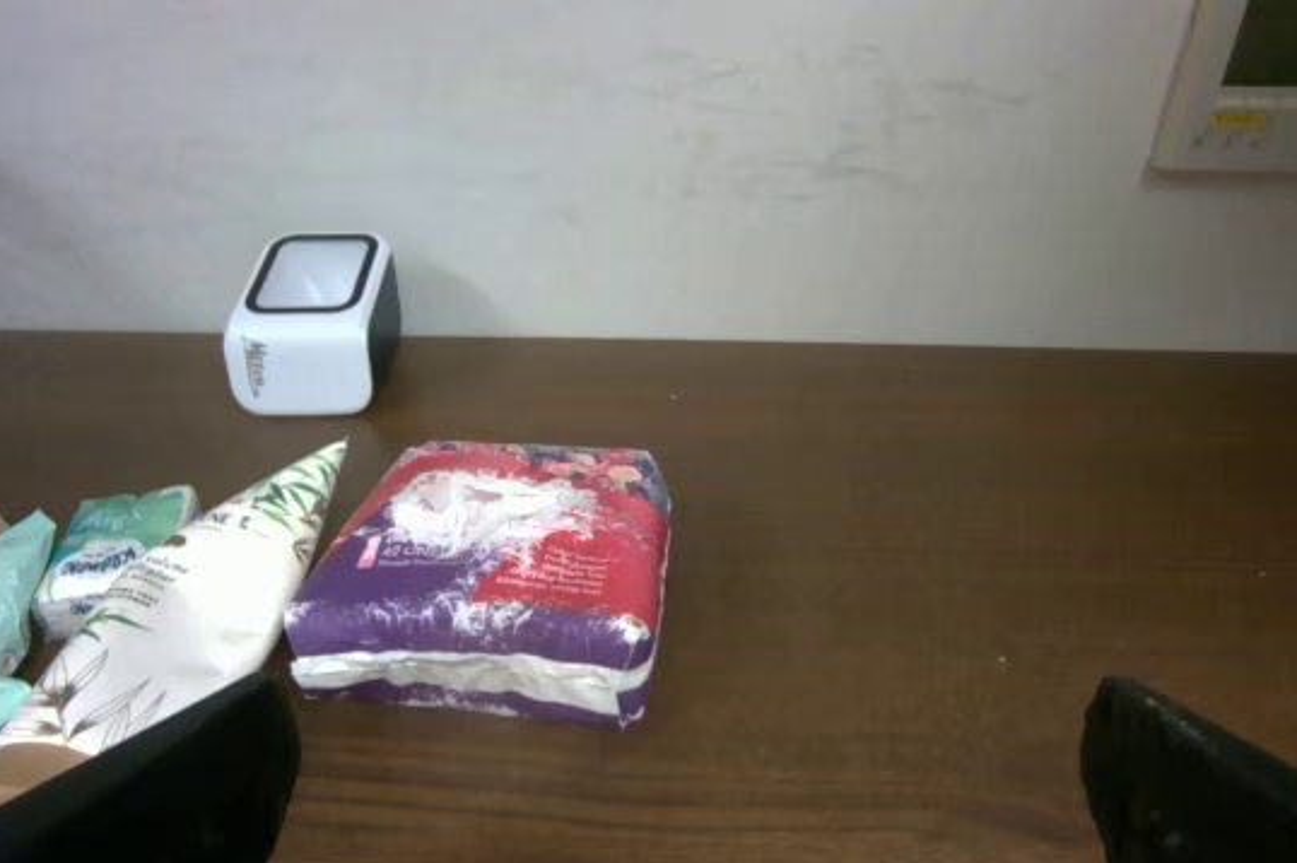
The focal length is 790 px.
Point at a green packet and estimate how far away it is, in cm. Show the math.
Pixel: (121, 526)
Edge pixels: (35, 612), (157, 489)
Size in the image = √((157 - 35)² + (612 - 489)²) = 173 px
True size ≈ 7.7 cm
Depth = focal length × true size / size in the image = 790 × 7.7 / 173 = 35.2 cm
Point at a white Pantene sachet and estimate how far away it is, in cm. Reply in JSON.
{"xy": [182, 637], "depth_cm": 28.9}
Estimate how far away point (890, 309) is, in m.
0.623
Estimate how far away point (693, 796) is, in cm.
27.4
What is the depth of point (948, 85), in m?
0.540
